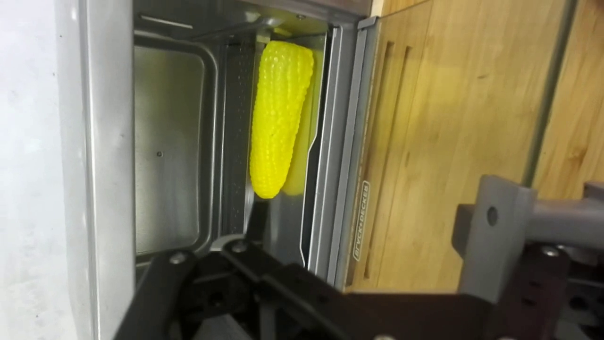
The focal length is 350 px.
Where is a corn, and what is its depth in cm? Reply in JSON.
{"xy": [286, 60], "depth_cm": 30.8}
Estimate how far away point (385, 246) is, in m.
0.34
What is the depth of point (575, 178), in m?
0.22
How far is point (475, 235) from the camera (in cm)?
13.0
